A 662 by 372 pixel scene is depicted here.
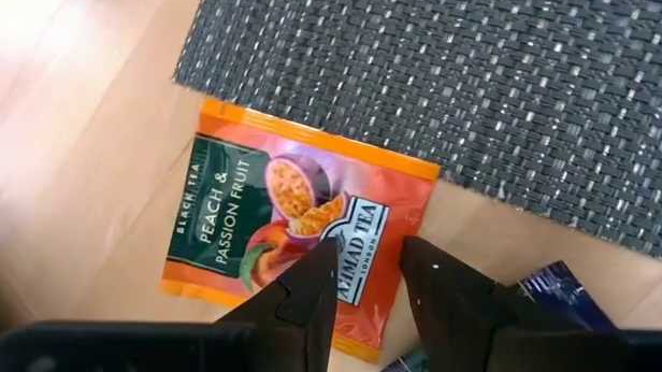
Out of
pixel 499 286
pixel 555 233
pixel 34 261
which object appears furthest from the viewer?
pixel 34 261

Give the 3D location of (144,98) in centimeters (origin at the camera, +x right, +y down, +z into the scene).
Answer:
(-6.9, -3.3, 12.9)

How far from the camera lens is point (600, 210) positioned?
0.091 metres

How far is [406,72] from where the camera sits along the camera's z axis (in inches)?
4.16

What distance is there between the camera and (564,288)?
0.301 feet

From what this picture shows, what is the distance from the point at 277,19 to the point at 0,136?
13.0 centimetres

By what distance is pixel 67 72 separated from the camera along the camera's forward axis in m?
0.139

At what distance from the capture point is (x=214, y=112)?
4.78 inches

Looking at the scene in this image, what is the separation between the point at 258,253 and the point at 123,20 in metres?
0.105

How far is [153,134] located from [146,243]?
0.040 m

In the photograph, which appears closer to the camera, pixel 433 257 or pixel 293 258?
pixel 433 257

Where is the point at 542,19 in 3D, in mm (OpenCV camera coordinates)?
(59, -46, 97)

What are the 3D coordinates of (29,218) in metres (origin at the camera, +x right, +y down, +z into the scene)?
(-0.123, 0.013, 0.140)

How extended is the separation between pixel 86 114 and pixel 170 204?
54 millimetres

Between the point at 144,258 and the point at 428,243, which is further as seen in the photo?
the point at 144,258

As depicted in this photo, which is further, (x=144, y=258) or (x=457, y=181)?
(x=144, y=258)

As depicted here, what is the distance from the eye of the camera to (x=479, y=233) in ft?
0.322

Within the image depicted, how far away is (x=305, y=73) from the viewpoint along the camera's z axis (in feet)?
0.374

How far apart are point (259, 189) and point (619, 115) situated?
0.339 feet

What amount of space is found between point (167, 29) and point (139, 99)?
28 mm

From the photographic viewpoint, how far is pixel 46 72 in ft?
0.464

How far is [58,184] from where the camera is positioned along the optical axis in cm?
13.7

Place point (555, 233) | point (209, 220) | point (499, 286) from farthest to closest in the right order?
point (209, 220), point (555, 233), point (499, 286)
